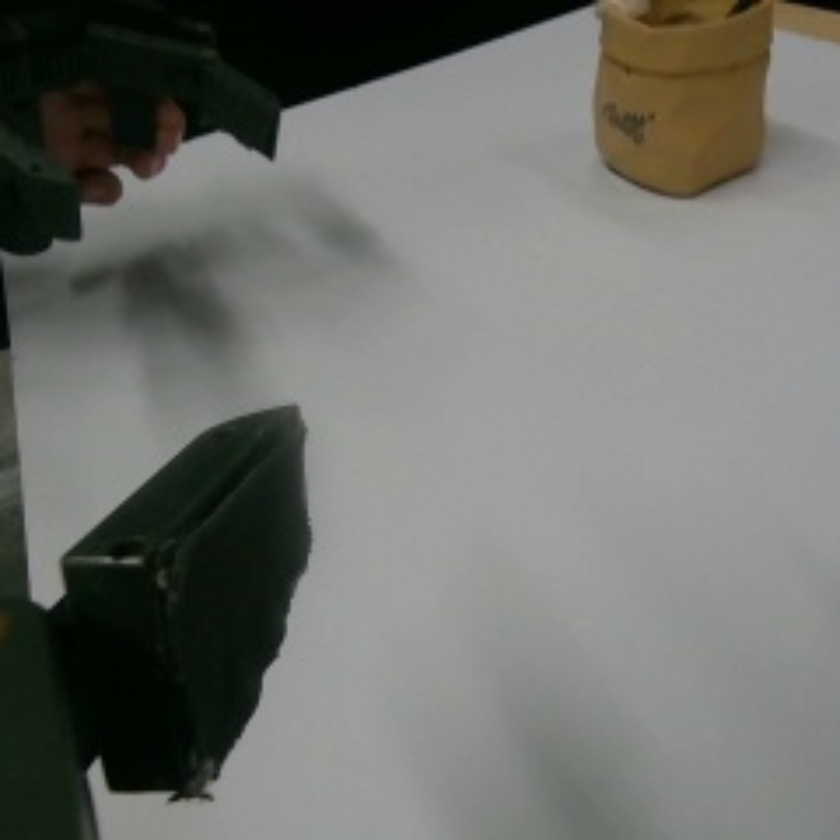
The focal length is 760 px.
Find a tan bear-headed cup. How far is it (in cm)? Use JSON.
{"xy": [687, 54], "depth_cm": 31.1}
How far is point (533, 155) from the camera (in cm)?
41.7
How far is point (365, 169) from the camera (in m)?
0.438
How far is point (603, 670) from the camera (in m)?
0.192
